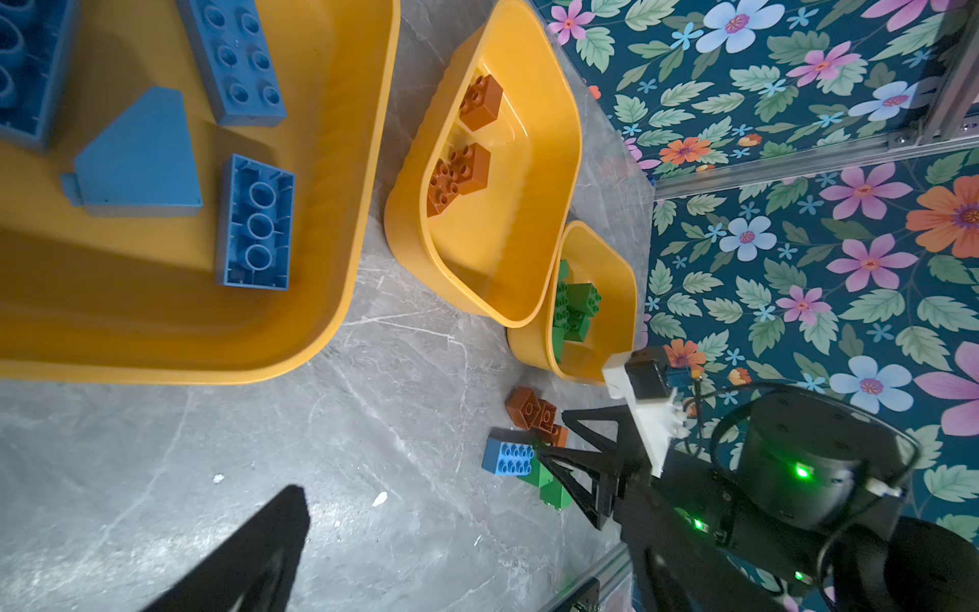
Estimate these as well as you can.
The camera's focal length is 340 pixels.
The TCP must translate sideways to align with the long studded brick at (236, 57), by five inches to the left.
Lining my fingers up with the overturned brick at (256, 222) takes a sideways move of five inches to the left.
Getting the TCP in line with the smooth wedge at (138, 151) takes five inches to the left and three inches up.
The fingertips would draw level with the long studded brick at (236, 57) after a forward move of six inches.
